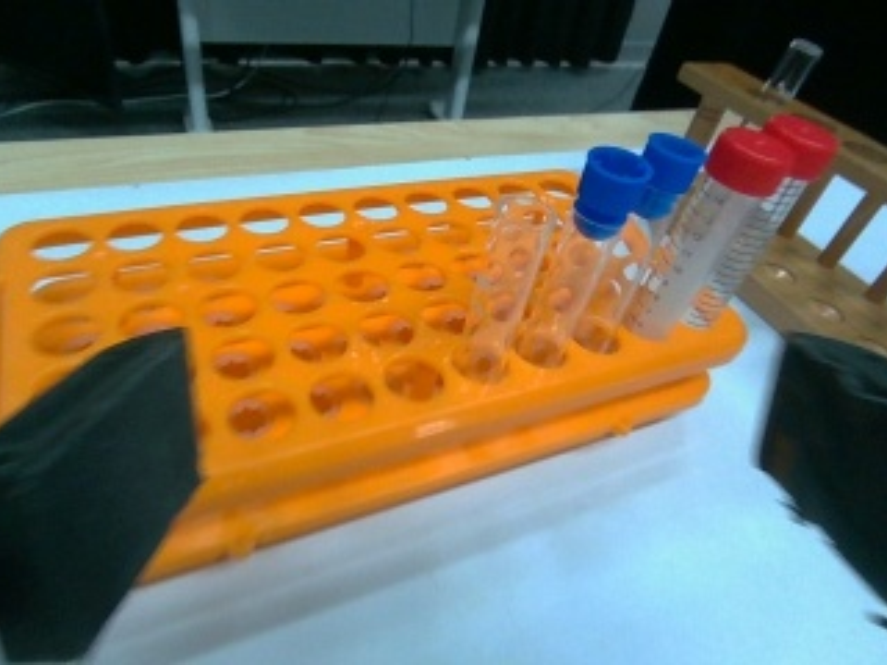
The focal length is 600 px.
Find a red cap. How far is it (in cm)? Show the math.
Position in the image: (808, 137)
Endpoints: (788, 114), (822, 171)
Span in pixels = √((822 − 788)² + (171 − 114)²) = 66 px
Real span ≈ 2.0 cm
Depth = focal length × real span / span in pixels = 600 × 2.0 / 66 = 18.2 cm
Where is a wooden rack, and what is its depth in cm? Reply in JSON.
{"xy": [802, 292], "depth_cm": 30.5}
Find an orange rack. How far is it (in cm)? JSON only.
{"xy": [311, 284], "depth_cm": 20.4}
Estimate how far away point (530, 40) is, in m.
2.306
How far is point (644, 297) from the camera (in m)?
0.201
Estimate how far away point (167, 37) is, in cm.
190.1
